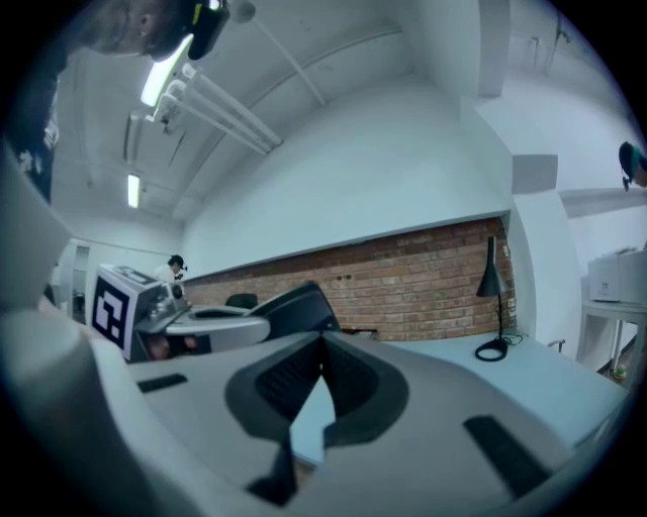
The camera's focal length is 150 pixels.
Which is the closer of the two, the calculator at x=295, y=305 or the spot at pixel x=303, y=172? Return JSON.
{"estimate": "calculator at x=295, y=305"}

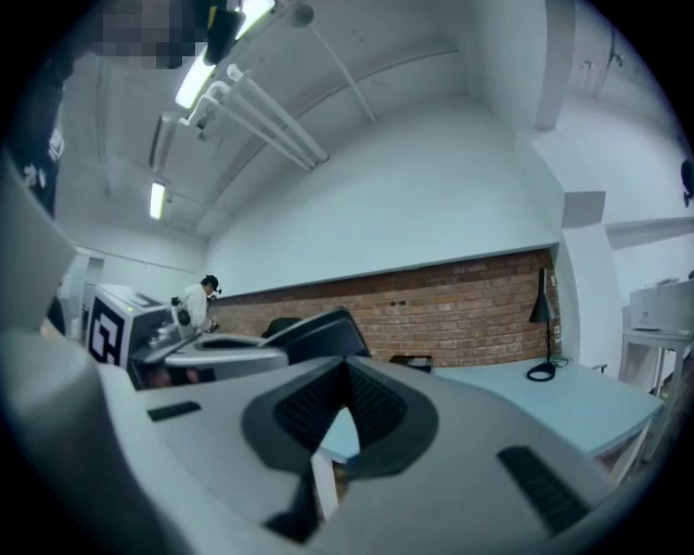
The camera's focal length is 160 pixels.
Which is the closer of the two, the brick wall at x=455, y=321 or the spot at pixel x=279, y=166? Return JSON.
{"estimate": "brick wall at x=455, y=321"}

